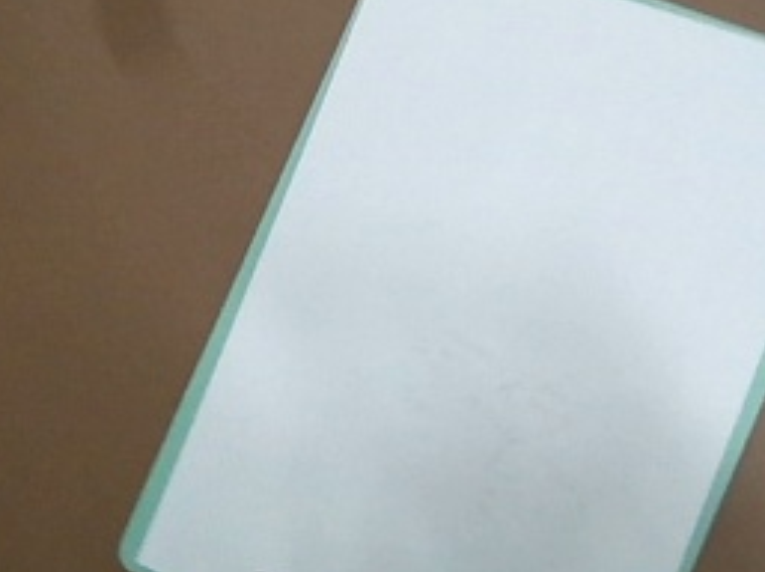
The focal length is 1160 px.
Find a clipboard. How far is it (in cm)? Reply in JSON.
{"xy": [489, 358], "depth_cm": 46.9}
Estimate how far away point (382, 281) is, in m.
0.49
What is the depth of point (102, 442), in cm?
51.0
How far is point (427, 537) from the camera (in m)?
0.47
